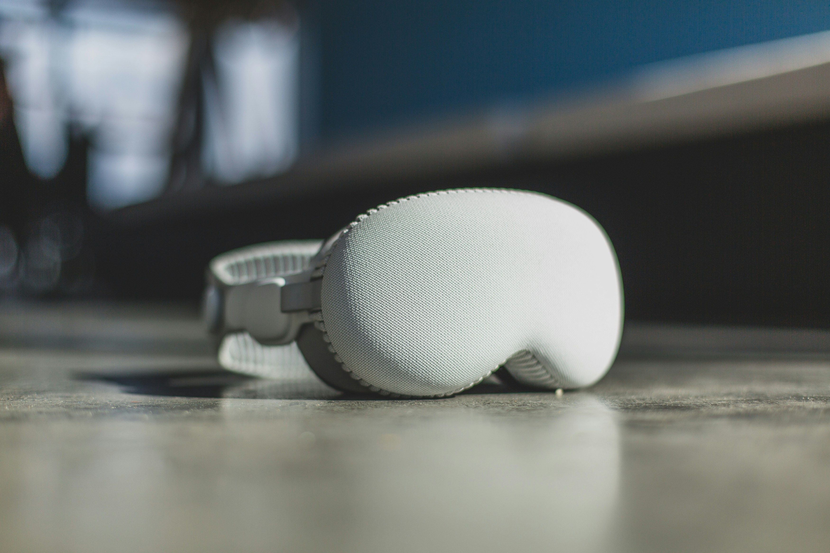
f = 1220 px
**Question:** How wide must the gripper open to fit around the ventilated headband strap?
(A) 4.7 centimeters
(B) 8.0 centimeters
(C) 2.8 centimeters
**Answer:** B

**Question:** What depth would a depth sensor at the camera report for the ventilated headband strap?
(A) 22.1 centimeters
(B) 41.7 centimeters
(C) 78.5 centimeters
**Answer:** C

